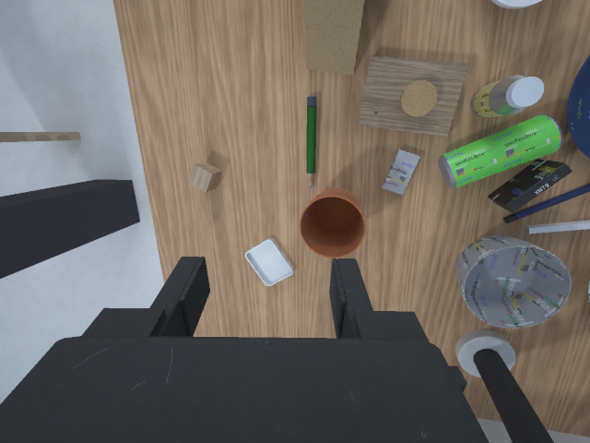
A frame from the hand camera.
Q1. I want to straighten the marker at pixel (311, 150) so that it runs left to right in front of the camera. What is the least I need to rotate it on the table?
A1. 90°.

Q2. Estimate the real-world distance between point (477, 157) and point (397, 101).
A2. 13.3 cm.

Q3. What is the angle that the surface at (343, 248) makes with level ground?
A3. 88°.

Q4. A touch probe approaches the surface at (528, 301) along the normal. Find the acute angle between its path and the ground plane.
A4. 9°.

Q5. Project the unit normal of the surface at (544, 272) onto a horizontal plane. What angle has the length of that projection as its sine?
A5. 80°.

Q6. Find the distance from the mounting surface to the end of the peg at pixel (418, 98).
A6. 1.6 cm.

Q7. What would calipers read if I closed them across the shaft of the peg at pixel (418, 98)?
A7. 4.6 cm.

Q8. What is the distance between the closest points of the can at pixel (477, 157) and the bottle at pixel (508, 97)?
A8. 2.1 cm.

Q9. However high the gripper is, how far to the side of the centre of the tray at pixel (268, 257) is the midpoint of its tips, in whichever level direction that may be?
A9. 21.9 cm.

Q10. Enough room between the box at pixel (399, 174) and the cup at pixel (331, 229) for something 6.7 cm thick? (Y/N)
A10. N.

